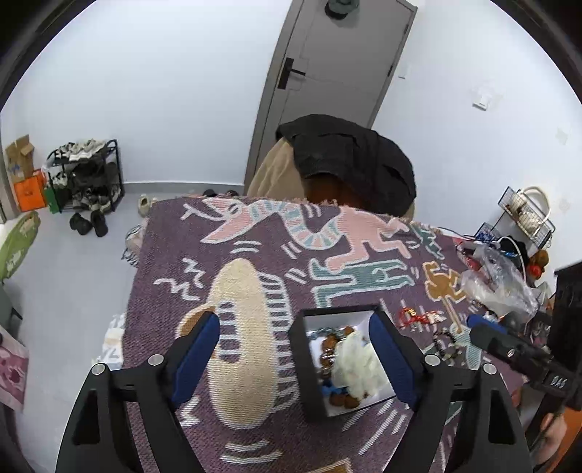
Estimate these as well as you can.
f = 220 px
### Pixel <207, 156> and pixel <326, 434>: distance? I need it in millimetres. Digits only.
1673

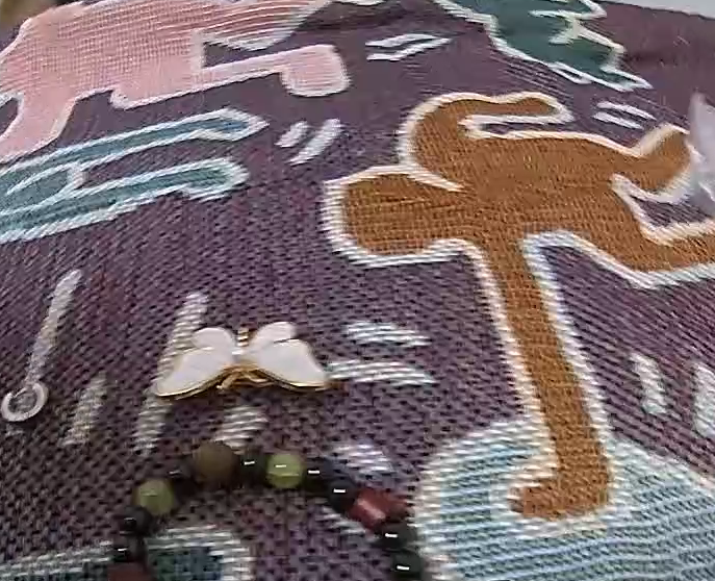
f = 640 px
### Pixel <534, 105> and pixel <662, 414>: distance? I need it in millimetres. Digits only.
156

